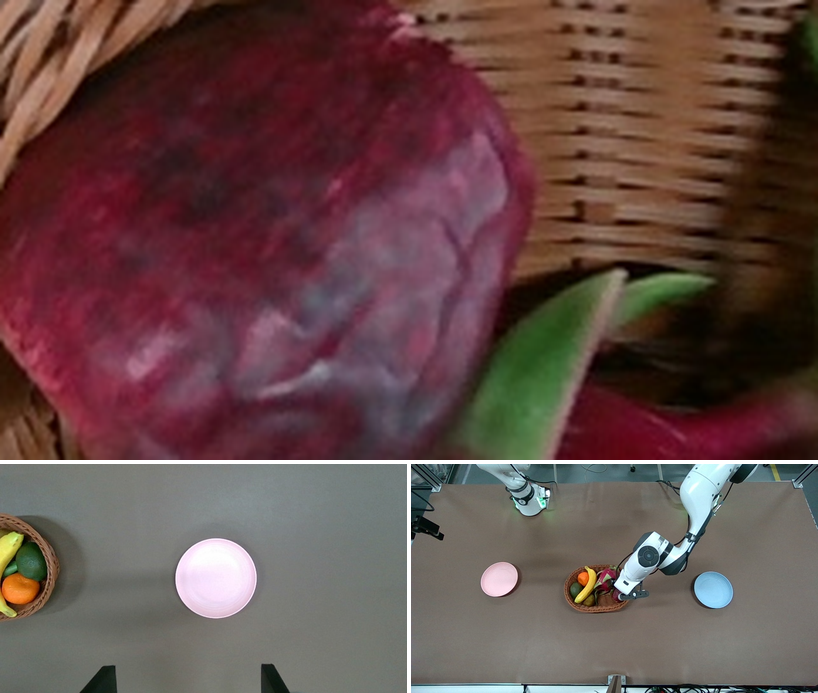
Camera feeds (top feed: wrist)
gripper aperture needed for the apple at (251, 272), in cm? A rough figure will do. Digits only. 7
depth from camera for the apple at (251, 272)
In cm, please. A rough figure will do. Digits only. 17
